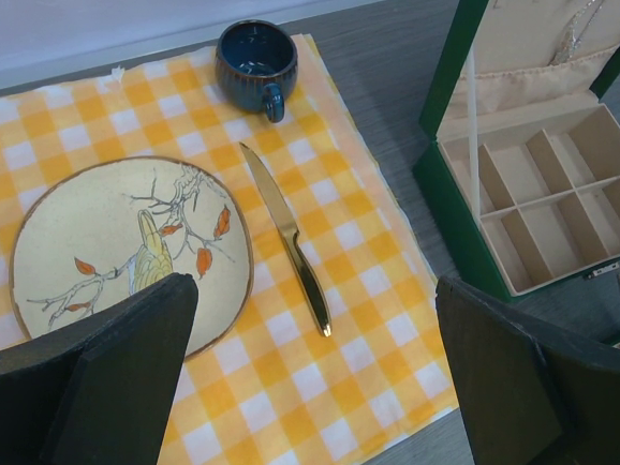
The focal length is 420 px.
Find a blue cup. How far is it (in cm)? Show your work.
Location: (256, 59)
Edge pixels: (239, 107), (271, 23)
Apparent size = √((271 - 239)² + (107 - 23)²) = 90 px
Actual size ≈ 9.1 cm
Distance from the camera = focal length × actual size / apparent size = 420 × 9.1 / 90 = 42.5 cm
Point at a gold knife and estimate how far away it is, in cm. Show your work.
Location: (288, 237)
Edge pixels: (253, 151), (331, 332)
Apparent size = √((331 - 253)² + (332 - 151)²) = 197 px
Actual size ≈ 20.0 cm
Distance from the camera = focal length × actual size / apparent size = 420 × 20.0 / 197 = 42.6 cm
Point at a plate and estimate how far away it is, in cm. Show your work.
Location: (118, 252)
Edge pixels: (16, 238), (254, 266)
Apparent size = √((254 - 16)² + (266 - 238)²) = 240 px
Actual size ≈ 19.6 cm
Distance from the camera = focal length × actual size / apparent size = 420 × 19.6 / 240 = 34.3 cm
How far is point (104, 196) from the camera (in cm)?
38.4
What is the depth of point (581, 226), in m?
0.46
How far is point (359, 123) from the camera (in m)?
0.48
